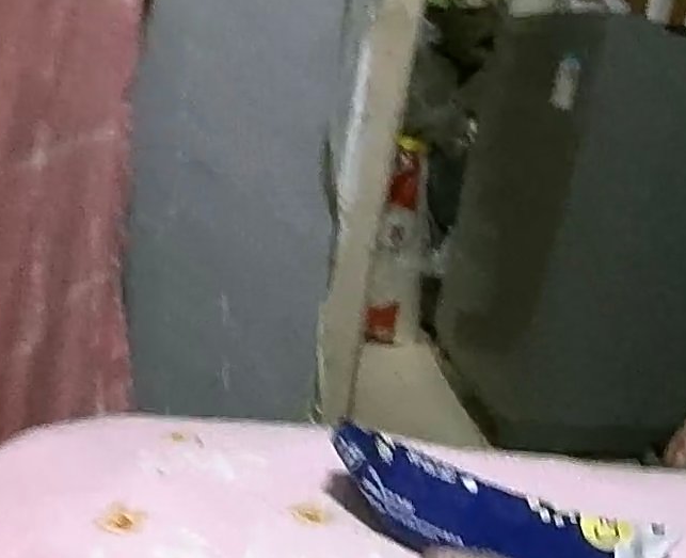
**Question:** Camera-to-spot at pixel <519, 157> range? Tell me briefly.
**Answer:** 1.22 metres from the camera.

**Question:** So how far away from us is the spot at pixel <509, 235> in this picture? Tell me briefly.
**Answer:** 1.24 metres from the camera.

**Question:** Please tell me the depth of the spot at pixel <272, 556> as seen from the camera. Tell me briefly.
**Answer:** 0.20 metres from the camera.

**Question:** Distance between the spot at pixel <272, 556> and the spot at pixel <672, 556> please
Tell me briefly.
**Answer:** 0.16 metres

**Question:** What is the distance between the camera and the spot at pixel <490, 381>? Tell me briefly.
**Answer:** 1.25 metres from the camera.

**Question:** The spot at pixel <601, 5> is how far from the camera? Tell me briefly.
**Answer:** The spot at pixel <601, 5> sits about 1.75 metres away.

**Question:** Is the spot at pixel <139, 239> more distant from the camera than 0.3 metres? (yes/no)
**Answer:** Yes

